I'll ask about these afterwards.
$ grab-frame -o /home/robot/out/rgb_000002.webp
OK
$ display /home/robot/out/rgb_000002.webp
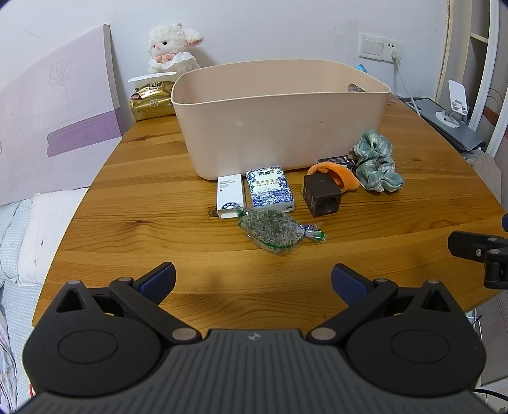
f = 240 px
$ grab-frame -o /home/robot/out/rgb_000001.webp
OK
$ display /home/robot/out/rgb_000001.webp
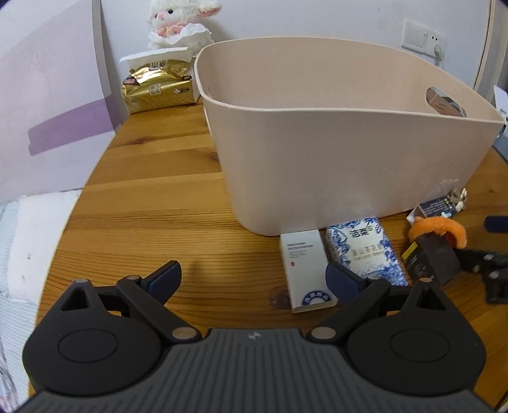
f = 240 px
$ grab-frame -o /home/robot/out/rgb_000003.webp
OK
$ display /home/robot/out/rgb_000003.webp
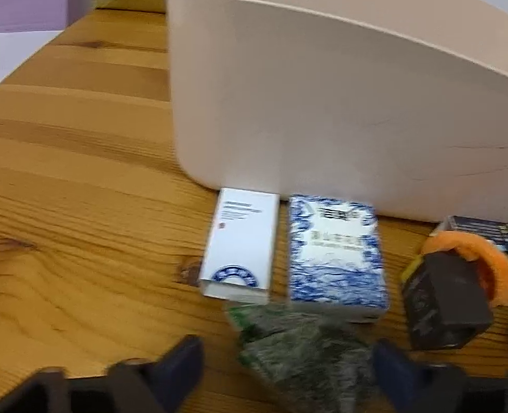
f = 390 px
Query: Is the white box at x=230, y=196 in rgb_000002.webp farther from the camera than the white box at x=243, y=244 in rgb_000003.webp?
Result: yep
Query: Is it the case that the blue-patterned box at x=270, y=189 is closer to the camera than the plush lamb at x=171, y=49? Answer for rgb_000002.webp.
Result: yep
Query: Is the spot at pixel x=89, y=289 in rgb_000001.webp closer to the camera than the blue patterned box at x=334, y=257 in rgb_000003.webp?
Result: yep
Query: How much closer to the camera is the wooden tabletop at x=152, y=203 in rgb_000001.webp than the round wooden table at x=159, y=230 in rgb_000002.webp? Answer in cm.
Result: 4.1 cm
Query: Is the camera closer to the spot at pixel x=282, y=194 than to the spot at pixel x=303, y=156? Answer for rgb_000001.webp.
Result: nope
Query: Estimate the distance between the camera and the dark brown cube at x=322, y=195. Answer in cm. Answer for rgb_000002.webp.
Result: 24.9 cm
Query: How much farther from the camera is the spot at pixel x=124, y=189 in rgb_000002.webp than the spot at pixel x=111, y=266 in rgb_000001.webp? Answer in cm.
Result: 14.8 cm
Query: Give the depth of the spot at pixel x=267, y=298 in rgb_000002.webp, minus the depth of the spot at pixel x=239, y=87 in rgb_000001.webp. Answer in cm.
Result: -5.9 cm
